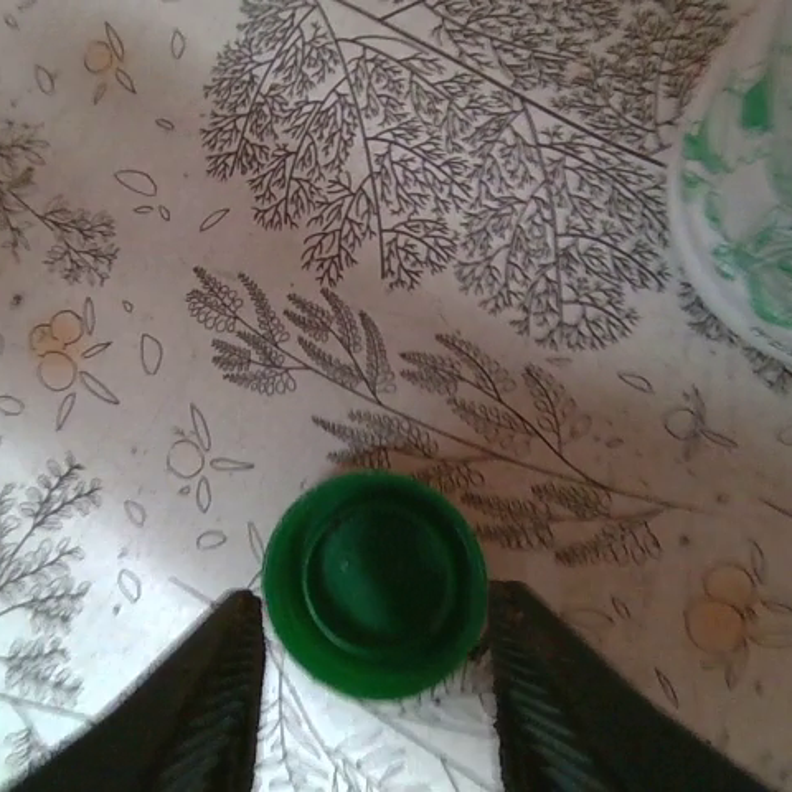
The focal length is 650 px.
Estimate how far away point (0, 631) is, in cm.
14.0
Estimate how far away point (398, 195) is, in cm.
13.0
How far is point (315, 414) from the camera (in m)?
0.130
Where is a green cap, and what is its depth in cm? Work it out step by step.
Location: (373, 570)
Endpoints: (294, 503), (457, 665)
Span in pixels = sqrt((457 - 294)^2 + (665 - 503)^2) = 230 px
Physical span ≈ 4.1 cm
Depth = focal length * physical span / span in pixels = 650 * 4.1 / 230 = 11.6 cm
